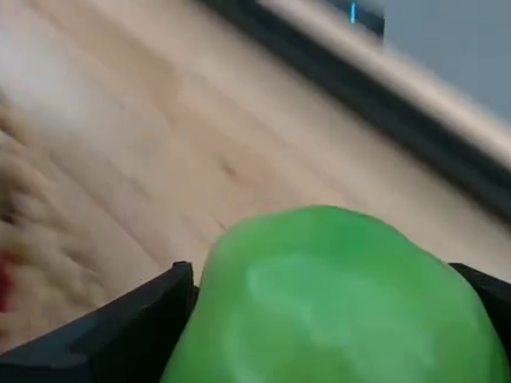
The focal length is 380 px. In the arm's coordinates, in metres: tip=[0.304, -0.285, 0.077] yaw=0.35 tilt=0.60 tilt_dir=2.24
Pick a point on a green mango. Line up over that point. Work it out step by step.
Green mango: at (340, 332)
Spot straight below the gripper: (324, 276)
Offset right in the image ≈ 0.008 m
Offset up in the image ≈ -0.011 m
Image right, in the arm's axes = (cos(yaw), sin(yaw)) = (cos(0.35), sin(0.35)) = (0.939, 0.343)
Image up, in the arm's axes = (-sin(yaw), cos(yaw)) = (-0.343, 0.939)
Move = offset right × image right + offset up × image up = 0.008 × (0.939, 0.343) + (-0.011) × (-0.343, 0.939) = (0.011, -0.008) m
Target = tip + move = (0.304, -0.285) + (0.011, -0.008) = (0.315, -0.293) m
Length of the move = √(0.011² + (-0.008)²) = 0.014 m
Lined up before the move (within 0.02 m)? 0.014 < 0.02, so yes
